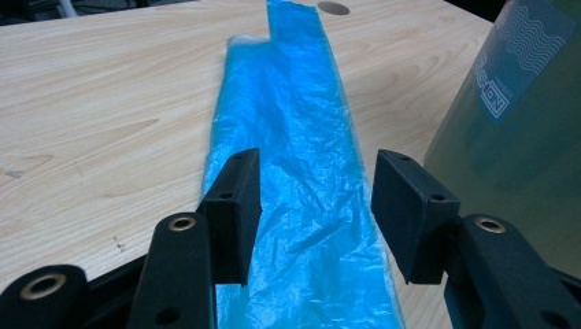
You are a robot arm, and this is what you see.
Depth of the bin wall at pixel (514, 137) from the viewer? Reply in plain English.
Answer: Depth: 5.4in.
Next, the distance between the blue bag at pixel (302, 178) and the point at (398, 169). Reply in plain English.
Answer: Around 4.9in, point to point.
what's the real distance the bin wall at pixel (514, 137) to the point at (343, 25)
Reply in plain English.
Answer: About 12.7in, straight-line.
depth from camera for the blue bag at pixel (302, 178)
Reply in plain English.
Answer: Estimated at 8.3in.
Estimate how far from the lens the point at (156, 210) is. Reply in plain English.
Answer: Roughly 7.1in from the viewpoint.
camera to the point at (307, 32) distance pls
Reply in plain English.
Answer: I'd say 14.3in.
